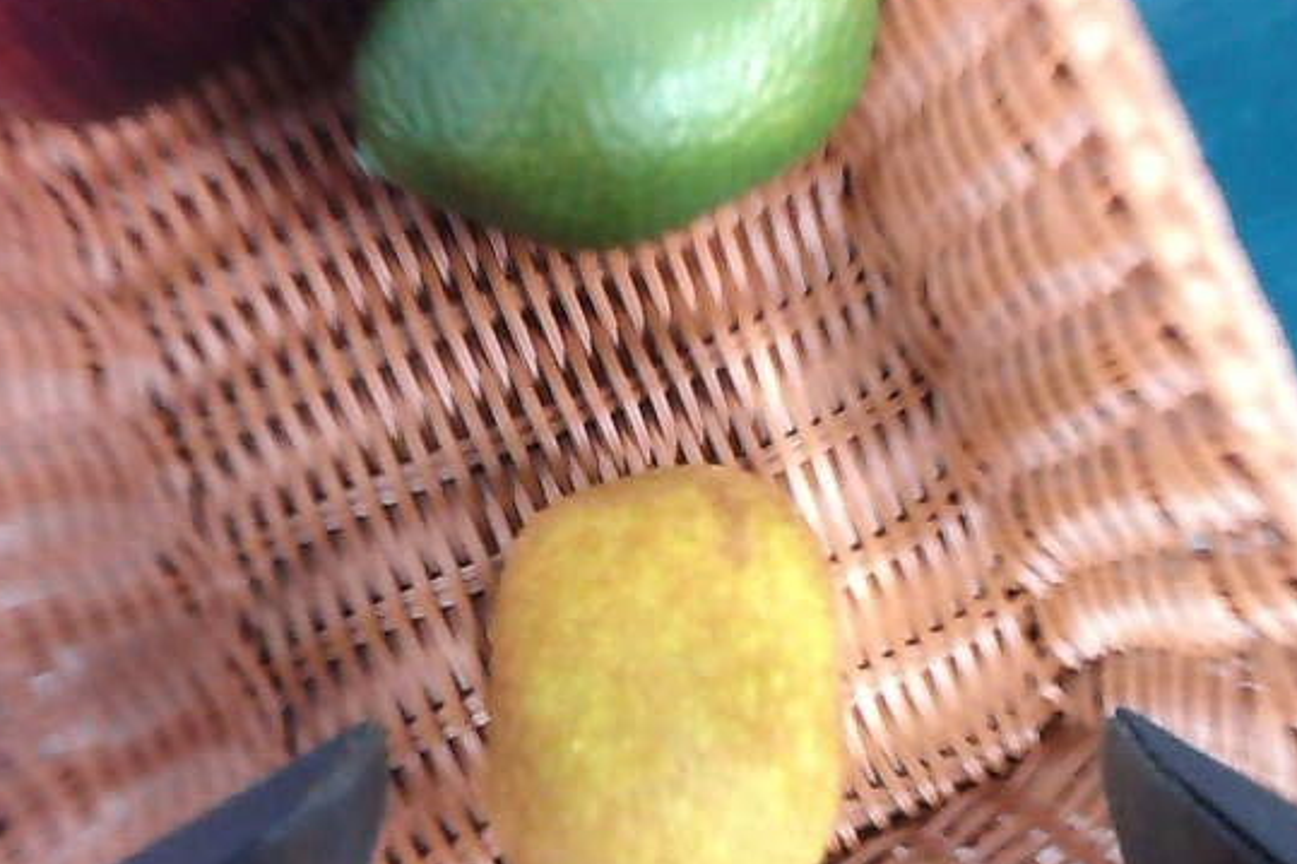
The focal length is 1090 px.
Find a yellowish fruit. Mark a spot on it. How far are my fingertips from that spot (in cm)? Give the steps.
Where the fingertips would meet: pixel (758, 747), depth ≈ 12.3 cm
Yellowish fruit: pixel (665, 696), depth ≈ 15.0 cm
Ahead = object depth - fingertip depth = 15.0 - 12.3 = 2.7 cm
Right of the fingertips ≈ -1.3 cm
Down from the fingertips ≈ -0.1 cm
Total distance = √(ahead² + right² + down²) = √(2.7² + (-1.3)² + (-0.1)²) = 3.0 cm
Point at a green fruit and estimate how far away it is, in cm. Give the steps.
Position in the image: (617, 63)
Opposite edges: (354, 78), (865, 78)
Size in the image = 865 - 354 = 511 px
Actual size ≈ 7.7 cm
Distance = focal length · actual size / size in the image = 1090 · 7.7 / 511 = 16.4 cm
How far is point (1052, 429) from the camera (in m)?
0.18
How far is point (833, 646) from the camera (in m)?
0.17
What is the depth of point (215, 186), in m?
0.19
